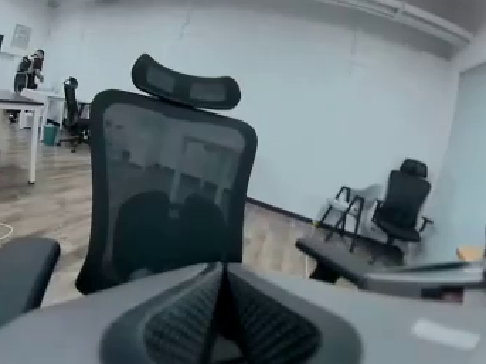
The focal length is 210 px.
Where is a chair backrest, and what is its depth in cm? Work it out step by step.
Location: (173, 167)
Opposite edges: (92, 190), (244, 202)
Apparent size = sqrt((244 - 92)**2 + (202 - 190)**2) = 152 px
Actual size ~ 44.6 cm
Depth = focal length * actual size / apparent size = 210 * 44.6 / 152 = 61.6 cm
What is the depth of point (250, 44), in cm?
280.6
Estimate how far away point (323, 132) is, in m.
2.56
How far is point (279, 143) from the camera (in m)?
2.73
